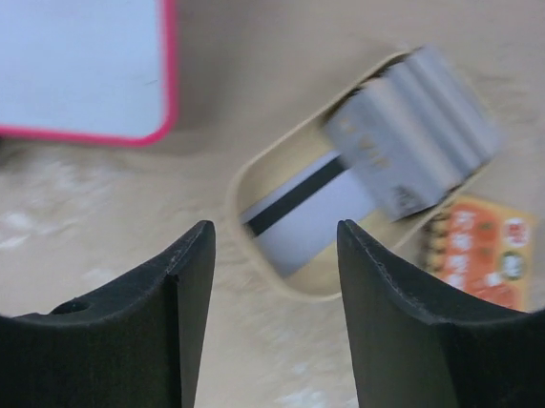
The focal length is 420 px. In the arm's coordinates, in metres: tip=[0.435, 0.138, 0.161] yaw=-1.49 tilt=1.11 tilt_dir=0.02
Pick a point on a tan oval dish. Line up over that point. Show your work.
Tan oval dish: pixel (301, 146)
Where the gripper would land: (255, 250)
Gap right in the image: about 0.033 m
Gap up in the image: about 0.077 m
Image right, in the arm's axes = (cos(yaw), sin(yaw)) = (cos(-1.49), sin(-1.49)) = (0.081, -0.997)
Image up, in the arm's axes = (-sin(yaw), cos(yaw)) = (0.997, 0.081)
Move = gap right * image right + gap up * image up = 0.033 * (0.081, -0.997) + 0.077 * (0.997, 0.081) = (0.079, -0.027) m
Target = tip + move = (0.435, 0.138) + (0.079, -0.027) = (0.514, 0.111) m
Distance to move = sqrt(0.079^2 + (-0.027)^2) = 0.083 m
Lined up to begin with (within 0.02 m)? 0.083 >= 0.02, so no
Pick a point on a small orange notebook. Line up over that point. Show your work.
Small orange notebook: pixel (478, 241)
Where the gripper would land: (255, 250)
Gap right in the image: about 0.162 m
Gap up in the image: about 0.006 m
Image right, in the arm's axes = (cos(yaw), sin(yaw)) = (cos(-1.49), sin(-1.49)) = (0.081, -0.997)
Image up, in the arm's axes = (-sin(yaw), cos(yaw)) = (0.997, 0.081)
Move = gap right * image right + gap up * image up = 0.162 * (0.081, -0.997) + 0.006 * (0.997, 0.081) = (0.019, -0.161) m
Target = tip + move = (0.435, 0.138) + (0.019, -0.161) = (0.454, -0.023) m
Distance to move = sqrt(0.019^2 + (-0.161)^2) = 0.162 m
Lined up to begin with (within 0.02 m)? 0.162 >= 0.02, so no
